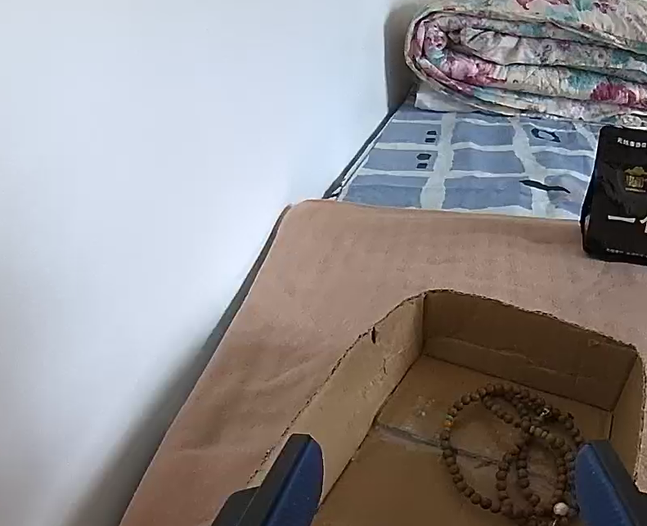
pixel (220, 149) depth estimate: 0.457 m.
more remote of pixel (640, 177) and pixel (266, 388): Pixel (640, 177).
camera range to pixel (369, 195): 0.717 m.
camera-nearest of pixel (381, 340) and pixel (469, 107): Pixel (381, 340).
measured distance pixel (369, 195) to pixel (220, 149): 0.307 m.
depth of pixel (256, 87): 0.515 m.
